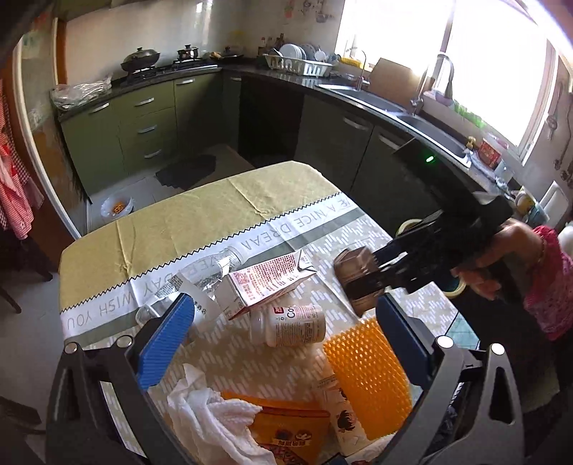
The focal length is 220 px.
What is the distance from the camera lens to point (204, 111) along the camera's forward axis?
1.476 meters

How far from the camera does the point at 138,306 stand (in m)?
0.243

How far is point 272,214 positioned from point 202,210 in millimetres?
125

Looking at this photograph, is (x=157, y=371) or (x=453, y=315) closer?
(x=157, y=371)

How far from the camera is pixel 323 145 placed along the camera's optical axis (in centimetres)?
100.4

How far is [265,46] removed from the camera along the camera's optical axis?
1.306 metres

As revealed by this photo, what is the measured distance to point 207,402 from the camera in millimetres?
154

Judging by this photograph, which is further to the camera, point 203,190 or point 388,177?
point 388,177

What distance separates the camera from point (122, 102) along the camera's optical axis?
968mm

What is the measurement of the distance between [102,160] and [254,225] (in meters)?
1.587

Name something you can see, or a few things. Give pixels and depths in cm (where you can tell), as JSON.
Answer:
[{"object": "clear plastic bottle", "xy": [201, 283]}, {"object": "white bowl", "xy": [116, 207], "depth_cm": 107.9}, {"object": "orange packet", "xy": [287, 429]}, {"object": "crumpled white tissue", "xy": [211, 419]}, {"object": "orange spiky cup", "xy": [365, 376], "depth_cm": 18.0}, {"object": "sink", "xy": [375, 99], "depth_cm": 102.7}]

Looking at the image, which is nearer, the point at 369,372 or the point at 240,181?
the point at 369,372

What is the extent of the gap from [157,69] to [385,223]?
6.301 feet

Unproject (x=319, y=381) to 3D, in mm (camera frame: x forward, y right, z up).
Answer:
(218, 42, -175)

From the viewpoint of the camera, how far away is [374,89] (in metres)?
1.041

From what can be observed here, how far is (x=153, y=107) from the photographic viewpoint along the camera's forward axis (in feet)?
3.826

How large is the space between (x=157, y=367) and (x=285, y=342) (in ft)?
0.525

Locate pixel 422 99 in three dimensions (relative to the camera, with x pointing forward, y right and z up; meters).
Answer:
(0.889, 0.785, 0.769)
